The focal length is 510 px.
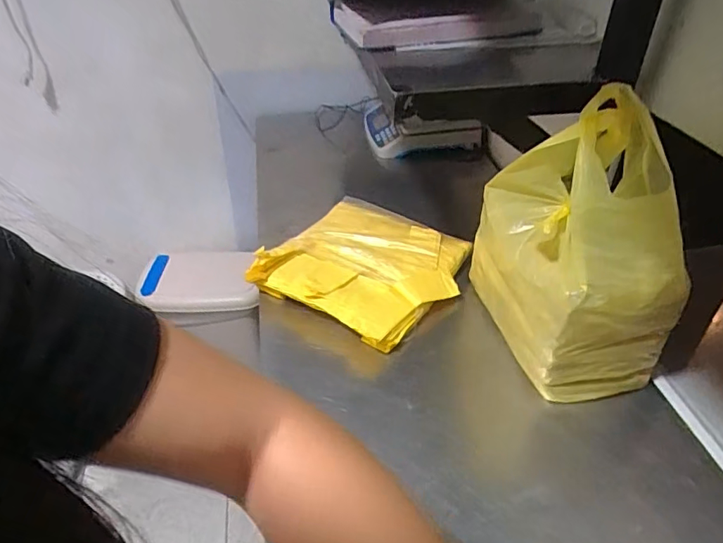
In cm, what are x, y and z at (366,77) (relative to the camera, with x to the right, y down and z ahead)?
(0.9, -39.6, 105.0)

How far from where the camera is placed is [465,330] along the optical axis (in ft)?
2.243

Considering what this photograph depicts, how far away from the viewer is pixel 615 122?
1.548 ft

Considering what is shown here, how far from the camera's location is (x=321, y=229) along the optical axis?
2.709ft

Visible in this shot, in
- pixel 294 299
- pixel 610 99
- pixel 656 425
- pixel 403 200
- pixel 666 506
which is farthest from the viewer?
pixel 403 200

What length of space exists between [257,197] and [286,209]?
0.097 metres

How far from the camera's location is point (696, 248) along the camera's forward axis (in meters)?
0.779

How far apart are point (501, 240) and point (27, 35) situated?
3.803ft

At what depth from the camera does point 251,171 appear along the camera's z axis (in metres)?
1.387

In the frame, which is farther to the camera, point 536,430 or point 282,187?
point 282,187

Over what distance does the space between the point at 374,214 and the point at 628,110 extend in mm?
458

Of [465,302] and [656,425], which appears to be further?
[465,302]

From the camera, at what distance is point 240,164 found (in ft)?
4.629

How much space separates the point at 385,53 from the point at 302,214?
27.77 inches

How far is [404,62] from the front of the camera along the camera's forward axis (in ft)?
2.395

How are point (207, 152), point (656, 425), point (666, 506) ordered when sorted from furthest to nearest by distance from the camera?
point (207, 152) → point (656, 425) → point (666, 506)

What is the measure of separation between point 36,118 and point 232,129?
457mm

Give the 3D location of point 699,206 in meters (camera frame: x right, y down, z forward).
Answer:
(0.431, -0.083, 0.655)

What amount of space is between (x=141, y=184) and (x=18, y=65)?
0.563 m

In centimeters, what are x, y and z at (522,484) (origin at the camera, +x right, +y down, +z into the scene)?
(16.6, 22.1, 53.1)

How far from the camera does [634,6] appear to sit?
21.33 inches

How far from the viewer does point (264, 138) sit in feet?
4.232
